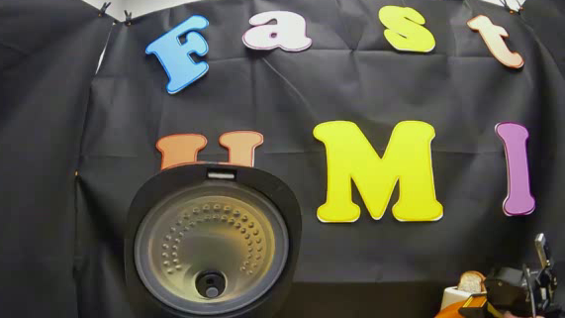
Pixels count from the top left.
Prompt: Quick one: depth of point (162, 187)? Report lengths in cm. Roughly is fine.
Response: Close to 32 centimeters.

Prompt: What is the true 3D distance from point (424, 103) to point (330, 140)? Report lengths in cm. Roughly is fine.
Response: I'd say 31 centimeters.

Prompt: Point (330, 140) further away than point (199, 28)? Reply YES or NO.
Response: NO

